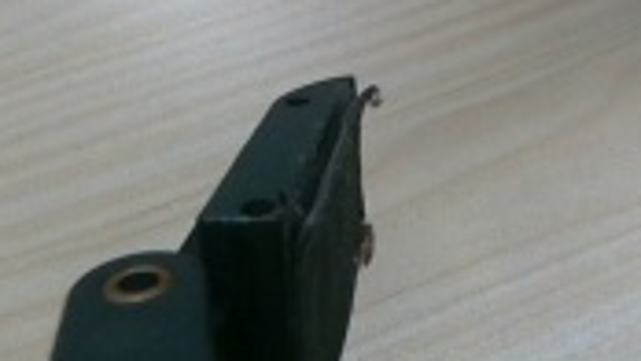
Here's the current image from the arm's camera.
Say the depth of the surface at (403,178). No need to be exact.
Approximately 7 inches.

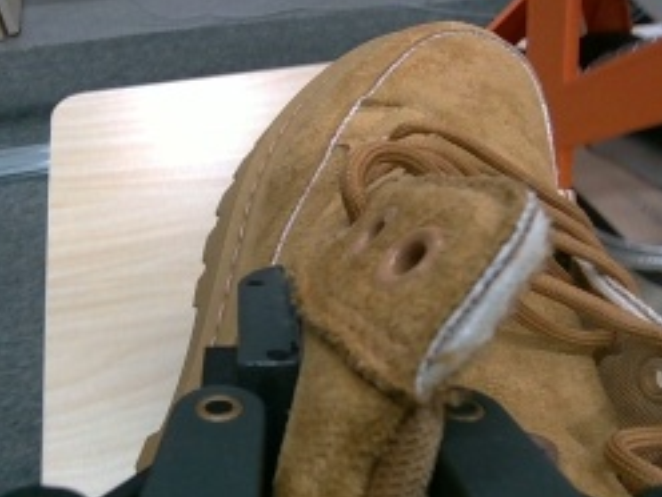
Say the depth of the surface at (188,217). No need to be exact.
Approximately 14 inches.

